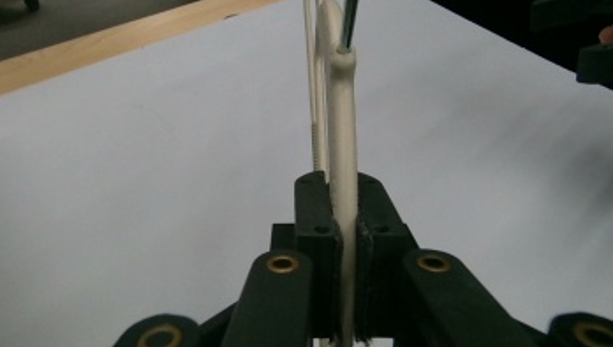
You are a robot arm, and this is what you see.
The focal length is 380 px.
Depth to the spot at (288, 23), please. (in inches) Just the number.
19
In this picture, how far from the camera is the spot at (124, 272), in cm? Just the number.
26
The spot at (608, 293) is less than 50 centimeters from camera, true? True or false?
True
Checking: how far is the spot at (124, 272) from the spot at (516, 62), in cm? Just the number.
49
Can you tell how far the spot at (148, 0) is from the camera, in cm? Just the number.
169
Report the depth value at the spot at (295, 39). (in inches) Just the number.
19
